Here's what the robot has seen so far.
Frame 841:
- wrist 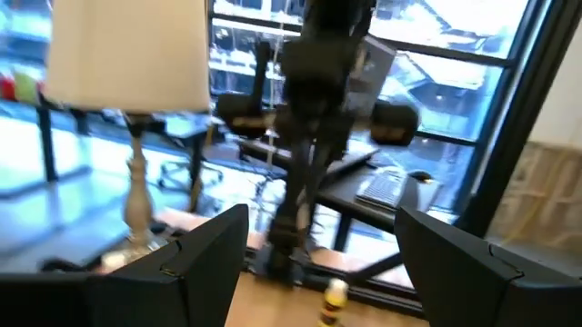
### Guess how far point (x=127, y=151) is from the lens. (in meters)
3.58 m

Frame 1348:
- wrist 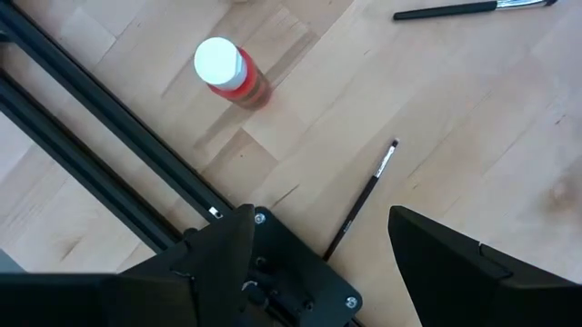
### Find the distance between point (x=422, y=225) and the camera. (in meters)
0.09 m

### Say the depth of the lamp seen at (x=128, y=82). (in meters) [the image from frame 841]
0.42 m

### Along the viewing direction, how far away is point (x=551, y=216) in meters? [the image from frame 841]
2.93 m

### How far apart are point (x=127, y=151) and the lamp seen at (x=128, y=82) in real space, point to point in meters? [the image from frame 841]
3.64 m

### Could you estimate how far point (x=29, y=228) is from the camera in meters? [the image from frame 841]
1.94 m

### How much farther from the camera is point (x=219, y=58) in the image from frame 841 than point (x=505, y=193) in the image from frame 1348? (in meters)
3.04 m

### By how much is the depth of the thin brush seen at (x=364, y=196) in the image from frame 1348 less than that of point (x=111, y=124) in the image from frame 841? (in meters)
3.43 m

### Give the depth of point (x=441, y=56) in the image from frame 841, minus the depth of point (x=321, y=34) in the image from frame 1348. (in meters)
2.84 m

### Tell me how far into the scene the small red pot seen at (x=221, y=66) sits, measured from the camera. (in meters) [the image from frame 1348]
0.17 m

